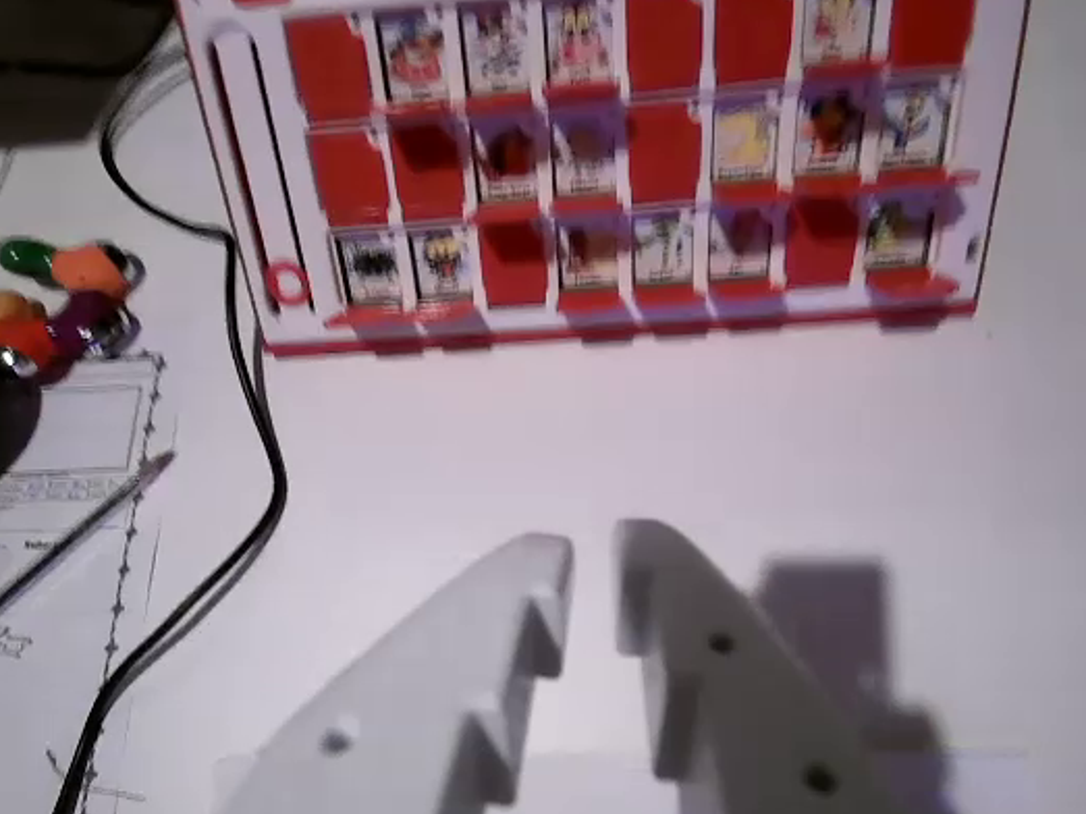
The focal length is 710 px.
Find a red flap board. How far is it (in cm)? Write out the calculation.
Position in the image: (329, 57)
Opposite edges: (296, 73), (366, 62)
Span in pixels = √((366 - 296)² + (73 - 62)²) = 71 px
Real span ≈ 2.7 cm
Distance = focal length × real span / span in pixels = 710 × 2.7 / 71 = 27.0 cm
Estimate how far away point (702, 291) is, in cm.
30.5
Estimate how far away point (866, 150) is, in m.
0.28
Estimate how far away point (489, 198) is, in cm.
29.5
